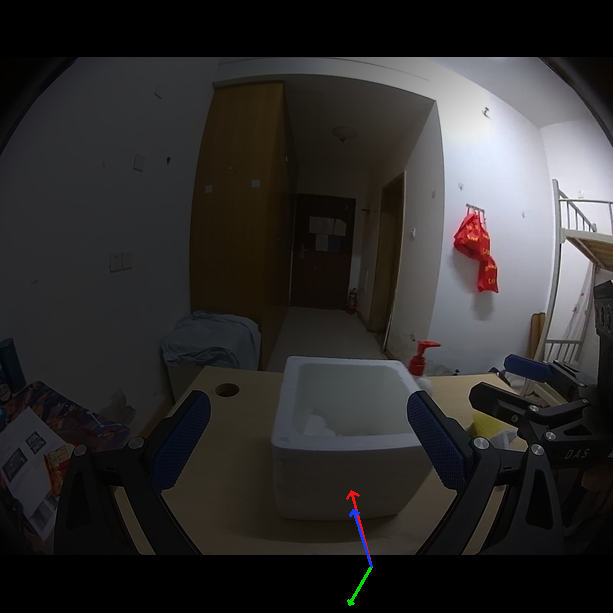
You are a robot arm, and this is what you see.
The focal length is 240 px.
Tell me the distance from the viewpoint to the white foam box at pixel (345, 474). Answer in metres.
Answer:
about 0.19 metres
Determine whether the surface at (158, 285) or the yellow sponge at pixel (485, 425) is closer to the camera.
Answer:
the yellow sponge at pixel (485, 425)
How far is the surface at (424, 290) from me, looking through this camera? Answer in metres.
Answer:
about 1.75 metres
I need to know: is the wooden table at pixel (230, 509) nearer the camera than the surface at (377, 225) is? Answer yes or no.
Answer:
yes
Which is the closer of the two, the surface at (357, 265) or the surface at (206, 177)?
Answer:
the surface at (206, 177)
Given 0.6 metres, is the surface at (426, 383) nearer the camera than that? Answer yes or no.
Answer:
yes
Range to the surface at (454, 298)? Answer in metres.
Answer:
about 1.55 metres
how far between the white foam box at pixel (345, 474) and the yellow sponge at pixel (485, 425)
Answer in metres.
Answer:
about 0.34 metres
